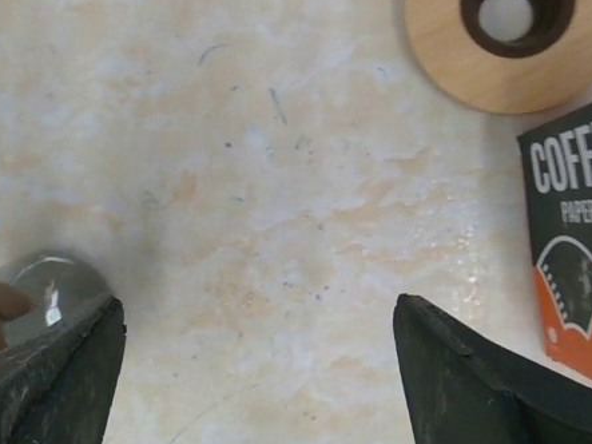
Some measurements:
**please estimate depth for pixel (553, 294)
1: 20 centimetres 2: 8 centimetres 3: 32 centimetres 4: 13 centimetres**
3

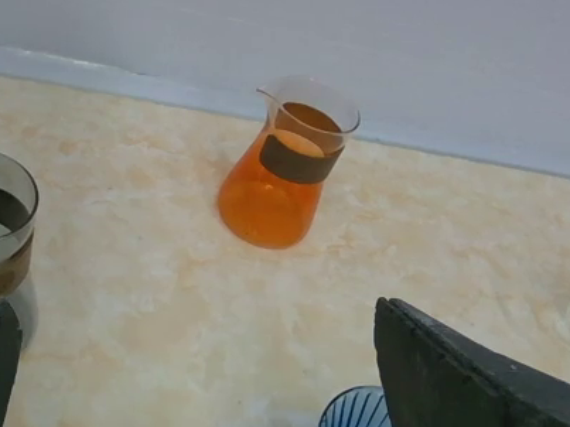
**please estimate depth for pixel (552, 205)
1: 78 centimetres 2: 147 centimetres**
1

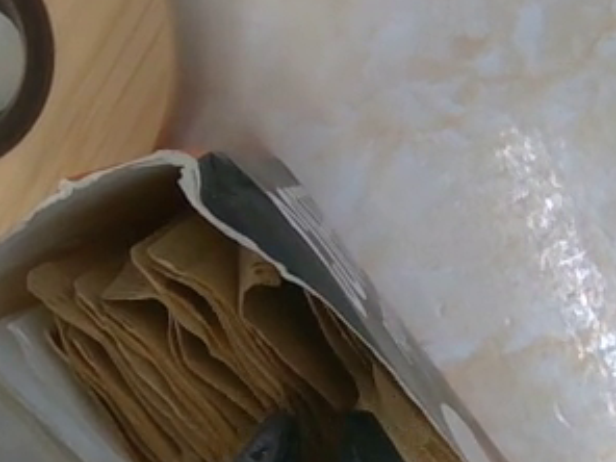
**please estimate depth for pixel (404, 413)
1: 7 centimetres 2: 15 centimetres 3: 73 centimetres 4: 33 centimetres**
2

